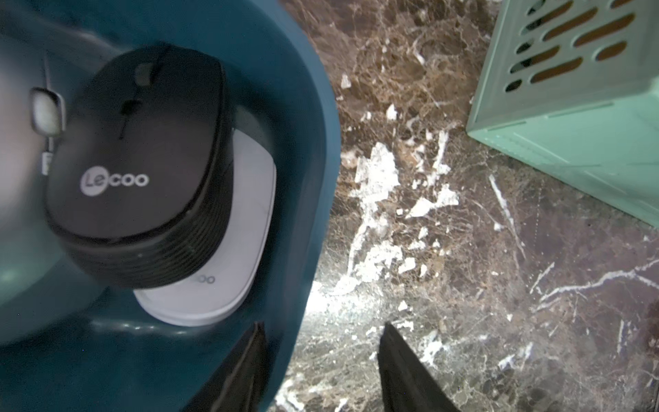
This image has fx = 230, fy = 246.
Seen from the camera, the matte black plastic mouse at (138, 160) lies at a depth of 7.8 centimetres.
The camera sees the point at (248, 364) at a depth of 6.7 centimetres.
The point at (590, 101) lies at roughly 11.1 centimetres from the camera.
The point at (583, 254) lies at a distance from the point at (509, 82) of about 19.6 centimetres.
